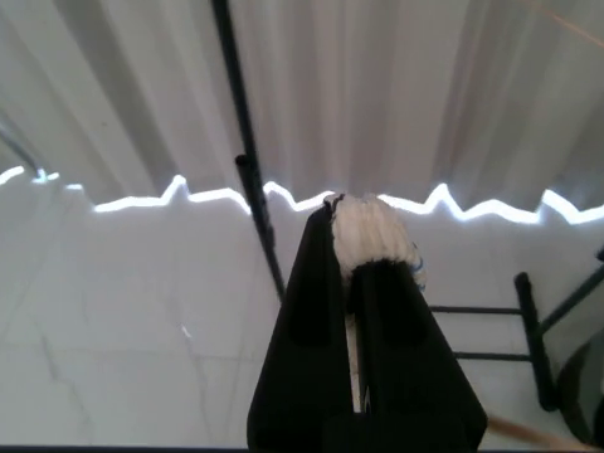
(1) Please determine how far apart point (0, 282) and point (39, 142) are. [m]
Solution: 0.49 metres
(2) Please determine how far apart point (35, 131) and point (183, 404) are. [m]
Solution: 1.03 metres
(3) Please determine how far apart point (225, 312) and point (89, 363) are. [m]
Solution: 0.43 metres
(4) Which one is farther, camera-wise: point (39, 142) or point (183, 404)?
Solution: Point (39, 142)
